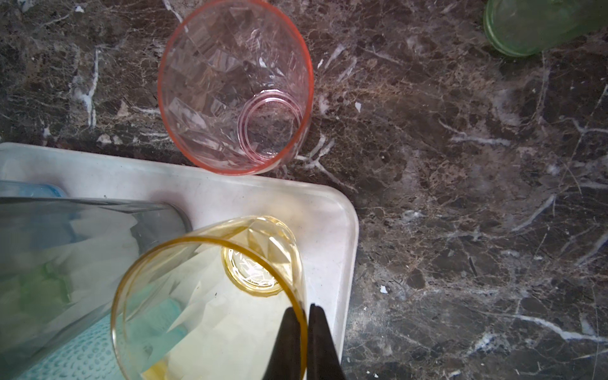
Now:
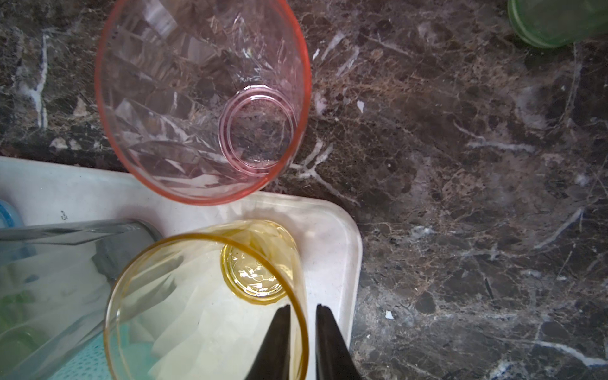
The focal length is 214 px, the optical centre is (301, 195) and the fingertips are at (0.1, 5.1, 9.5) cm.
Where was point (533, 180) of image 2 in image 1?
[510, 170]
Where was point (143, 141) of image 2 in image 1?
[186, 130]
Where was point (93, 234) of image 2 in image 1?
[133, 208]
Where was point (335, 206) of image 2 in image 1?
[336, 191]
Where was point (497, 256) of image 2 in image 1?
[480, 238]
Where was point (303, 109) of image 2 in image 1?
[307, 107]
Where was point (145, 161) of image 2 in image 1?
[189, 145]
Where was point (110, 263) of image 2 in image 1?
[151, 231]
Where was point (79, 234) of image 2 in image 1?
[120, 207]
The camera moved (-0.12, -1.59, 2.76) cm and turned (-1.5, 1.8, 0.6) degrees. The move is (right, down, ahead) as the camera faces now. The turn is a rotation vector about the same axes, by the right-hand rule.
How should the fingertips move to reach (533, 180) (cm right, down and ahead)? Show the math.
Match in image 1: (510, 170)
Lens distortion: small
With the camera's turn undone = (510, 170) rotated by (1.5, -1.8, -0.6) degrees = (498, 163)
Parallax in x = 498 − 533 = -35 px
Pixels from centre = 498 − 301 = 197 px
Depth = (focal length × move right − pixels from centre × move ahead) ÷ parallax = (214 × (-0.12) − 197 × 2.76) ÷ (-35) = (-25.68 − 543.72) ÷ (-35) = -569.4 ÷ (-35) = 16.3 cm
Right of the camera = (x − centre x) × depth ÷ focal length = (533 − 301) × 16.3 ÷ 214 = 17.7 cm
Down from the camera = (y − centre y) × depth ÷ focal length = (180 − 195) × 16.3 ÷ 214 = -1.1 cm
From the fingertips = (right, down, depth) − fingertips = (17.7, -1.1, 16.3) − (0.1, 5.1, 9.5) = (17.6, -6.2, 6.8) cm
Would closing now pinch that exact spot? no
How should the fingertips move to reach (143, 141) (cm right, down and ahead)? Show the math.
Match in image 1: (186, 130)
Lens distortion: small
With the camera's turn undone = (186, 130) rotated by (1.5, -1.8, -0.6) degrees = (175, 124)
Parallax in x = 175 − 143 = 32 px
Pixels from centre = 175 − 301 = -126 px
Depth = (focal length × move right − pixels from centre × move ahead) ÷ parallax = (214 × (-0.12) − (-126) × 2.76) ÷ 32 = (-25.68 − (-347.76)) ÷ 32 = 322.08 ÷ 32 = 10.1 cm
Right of the camera ≈ -7.5 cm
Down from the camera ≈ -2.4 cm
From the fingertips = (right, down, depth) − fingertips = (-7.5, -2.4, 10.1) − (0.1, 5.1, 9.5) = (-7.6, -7.5, 0.6) cm
Would closing now pinch that exact spot? no
